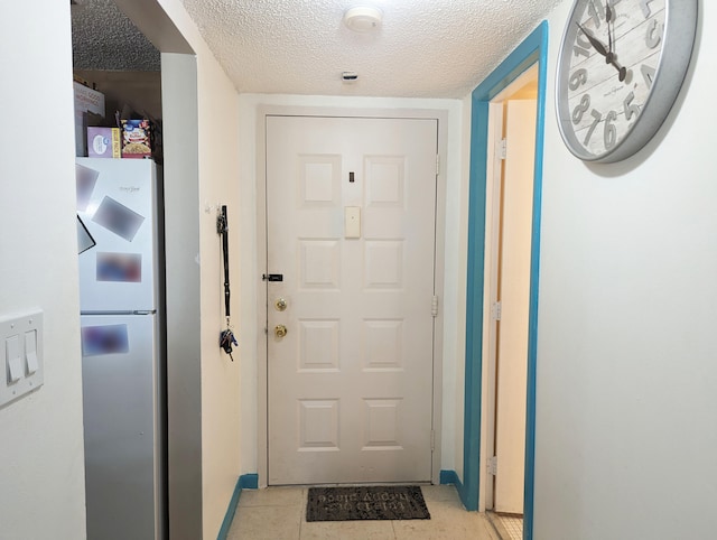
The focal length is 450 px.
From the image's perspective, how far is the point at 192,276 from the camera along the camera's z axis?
168 centimetres

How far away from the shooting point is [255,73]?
2.10 metres

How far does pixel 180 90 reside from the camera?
1.62 metres

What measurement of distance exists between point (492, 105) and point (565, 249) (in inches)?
43.7

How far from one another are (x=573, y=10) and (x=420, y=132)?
1237 millimetres

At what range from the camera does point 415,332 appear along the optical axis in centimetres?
255

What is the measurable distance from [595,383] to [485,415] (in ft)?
3.71

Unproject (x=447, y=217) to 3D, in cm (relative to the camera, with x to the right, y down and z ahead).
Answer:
(51, -30, 253)

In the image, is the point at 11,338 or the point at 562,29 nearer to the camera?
the point at 11,338

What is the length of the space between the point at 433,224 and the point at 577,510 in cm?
156

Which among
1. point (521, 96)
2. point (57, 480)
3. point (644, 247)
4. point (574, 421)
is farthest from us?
point (521, 96)

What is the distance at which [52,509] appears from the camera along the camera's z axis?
2.56 ft

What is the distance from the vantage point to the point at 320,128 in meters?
2.44

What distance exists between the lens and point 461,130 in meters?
2.48

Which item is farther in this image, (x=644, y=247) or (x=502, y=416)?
(x=502, y=416)

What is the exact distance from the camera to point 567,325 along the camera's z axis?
54.9 inches

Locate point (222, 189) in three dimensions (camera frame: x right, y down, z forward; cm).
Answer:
(-63, -37, 206)

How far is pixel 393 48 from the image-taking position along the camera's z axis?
1.80 metres

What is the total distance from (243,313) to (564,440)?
170 centimetres

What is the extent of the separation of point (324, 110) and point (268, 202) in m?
0.59

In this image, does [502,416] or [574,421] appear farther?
[502,416]

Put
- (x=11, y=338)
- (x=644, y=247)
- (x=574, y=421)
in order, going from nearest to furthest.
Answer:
(x=11, y=338), (x=644, y=247), (x=574, y=421)

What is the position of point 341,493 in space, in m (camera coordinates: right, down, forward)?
(-0.10, 1.26, 2.50)
